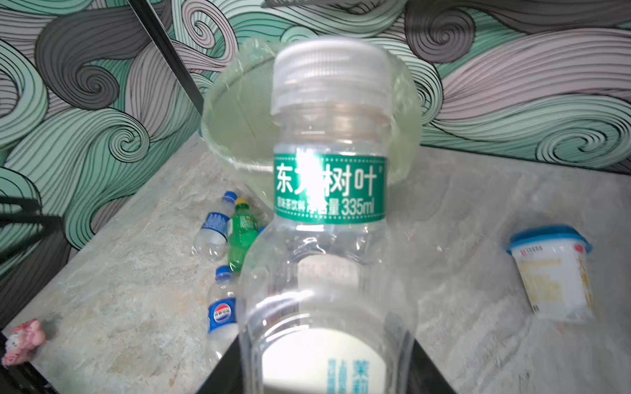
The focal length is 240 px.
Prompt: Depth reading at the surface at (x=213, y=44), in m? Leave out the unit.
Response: 0.673

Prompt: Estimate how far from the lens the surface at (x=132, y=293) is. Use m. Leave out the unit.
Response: 0.518

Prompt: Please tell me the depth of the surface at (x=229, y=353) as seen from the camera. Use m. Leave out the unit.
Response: 0.062

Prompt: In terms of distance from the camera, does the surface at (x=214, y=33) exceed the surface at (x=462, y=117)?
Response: Yes

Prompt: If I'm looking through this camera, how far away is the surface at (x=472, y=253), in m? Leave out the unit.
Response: 0.422

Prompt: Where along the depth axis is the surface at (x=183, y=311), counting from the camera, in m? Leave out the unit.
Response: 0.472

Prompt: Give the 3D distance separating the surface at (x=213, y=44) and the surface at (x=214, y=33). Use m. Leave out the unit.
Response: 0.033

